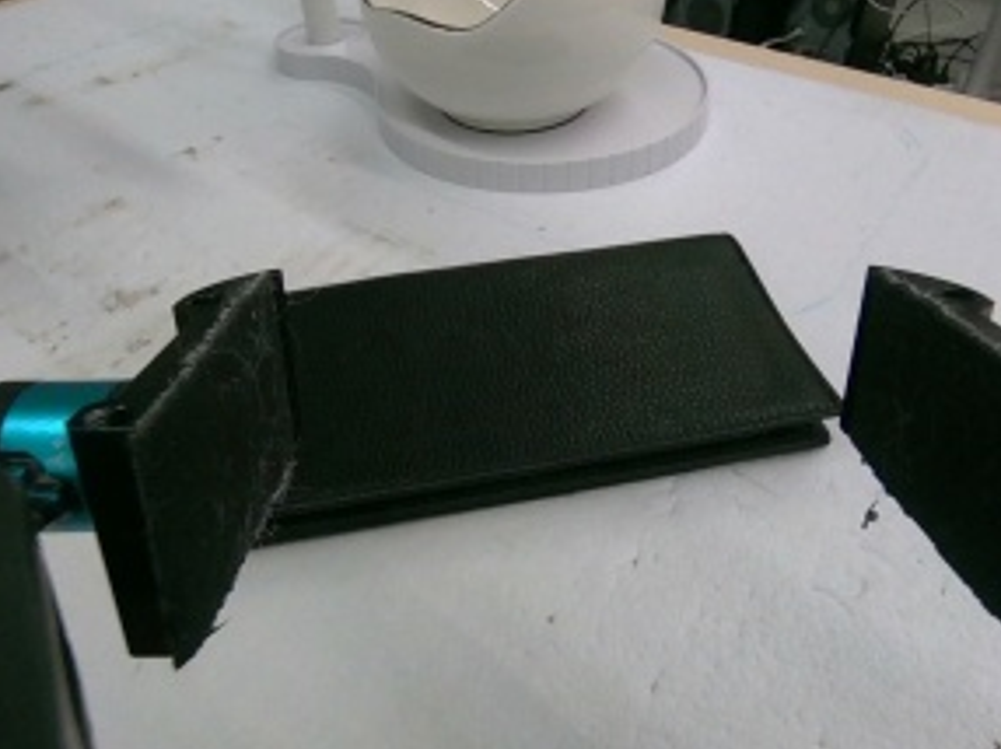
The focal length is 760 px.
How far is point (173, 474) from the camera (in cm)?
7.5
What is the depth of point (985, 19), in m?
2.074
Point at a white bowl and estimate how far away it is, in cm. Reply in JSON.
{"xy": [512, 19], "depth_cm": 28.5}
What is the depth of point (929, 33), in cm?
199.4
